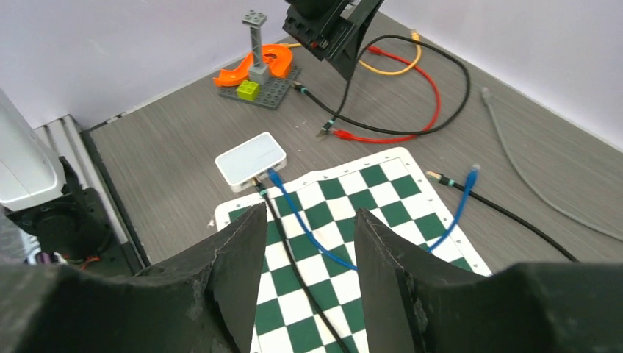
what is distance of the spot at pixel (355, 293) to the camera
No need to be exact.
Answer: about 0.42m
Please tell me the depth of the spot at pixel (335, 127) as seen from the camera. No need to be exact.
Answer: about 0.58m
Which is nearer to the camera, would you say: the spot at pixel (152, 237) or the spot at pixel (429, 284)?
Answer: the spot at pixel (429, 284)
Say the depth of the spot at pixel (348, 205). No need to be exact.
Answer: about 0.49m
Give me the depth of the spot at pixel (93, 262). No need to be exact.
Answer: about 0.45m
